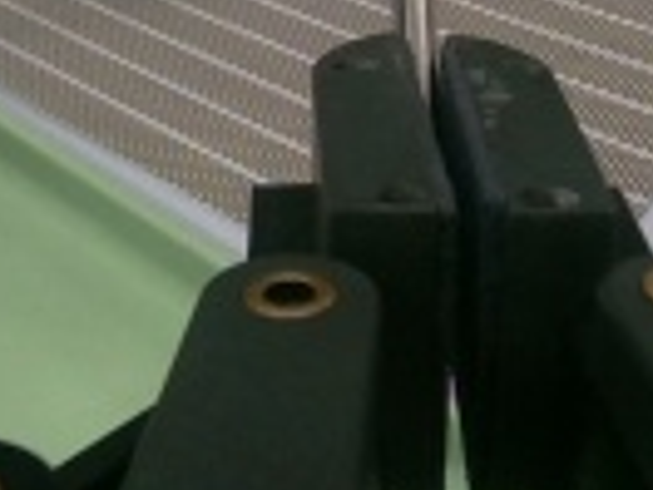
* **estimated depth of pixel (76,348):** 0.221 metres
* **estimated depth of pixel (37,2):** 0.308 metres
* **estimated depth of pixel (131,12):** 0.299 metres
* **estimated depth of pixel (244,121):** 0.262 metres
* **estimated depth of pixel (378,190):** 0.064 metres
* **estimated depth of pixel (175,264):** 0.225 metres
